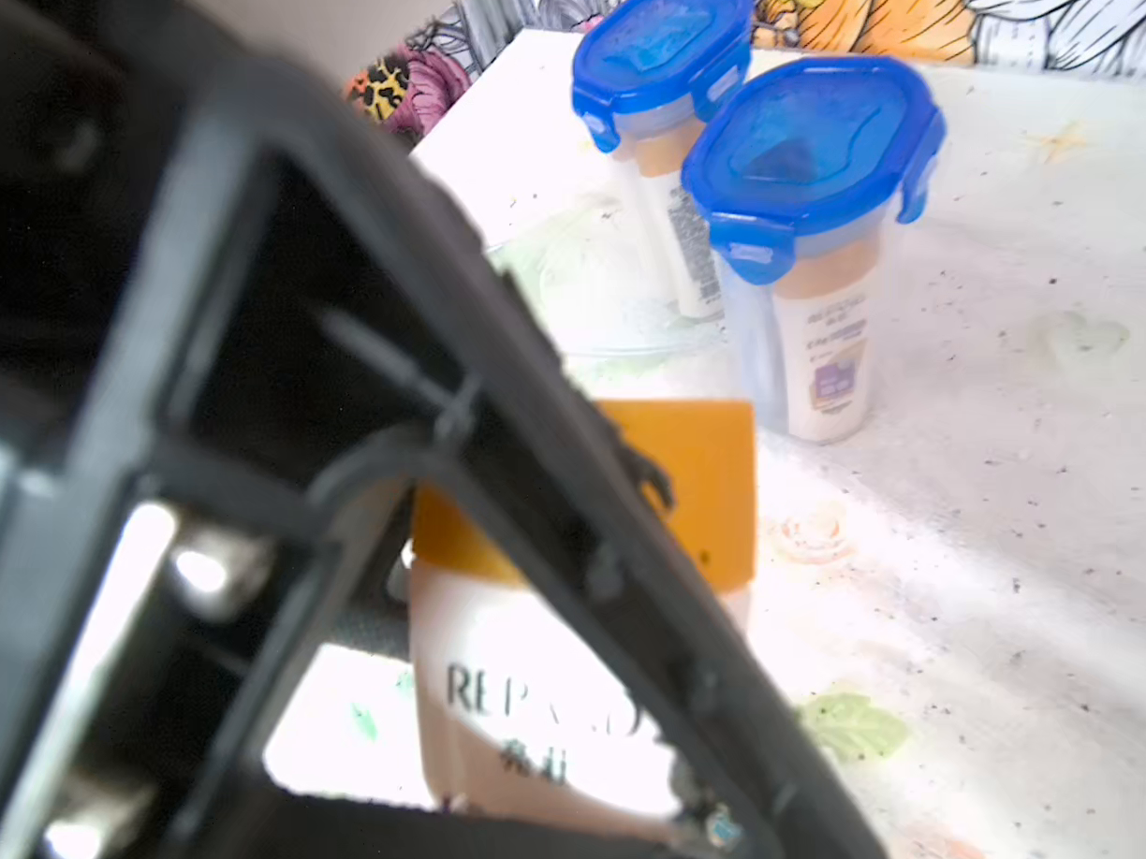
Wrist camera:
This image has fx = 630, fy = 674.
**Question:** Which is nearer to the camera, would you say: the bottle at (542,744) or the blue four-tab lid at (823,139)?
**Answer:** The closer one is the bottle.

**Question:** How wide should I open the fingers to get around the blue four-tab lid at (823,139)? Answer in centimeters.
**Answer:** Roughly 8.8 centimeters.

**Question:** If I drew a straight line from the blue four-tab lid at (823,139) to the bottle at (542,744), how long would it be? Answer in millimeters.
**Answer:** 242 millimeters

